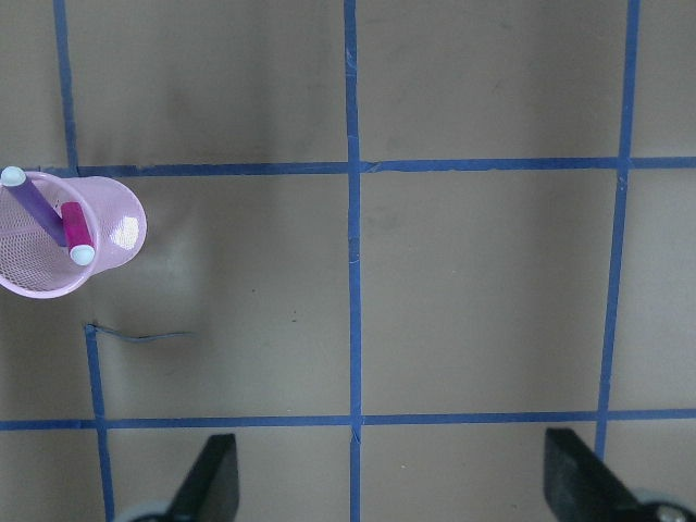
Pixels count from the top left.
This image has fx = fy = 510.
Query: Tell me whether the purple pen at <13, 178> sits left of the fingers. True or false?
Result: True.
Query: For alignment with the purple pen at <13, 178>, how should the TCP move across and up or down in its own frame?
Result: Left by 23.5 centimetres; up by 9.2 centimetres.
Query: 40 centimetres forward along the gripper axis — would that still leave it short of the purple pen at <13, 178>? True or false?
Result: False.
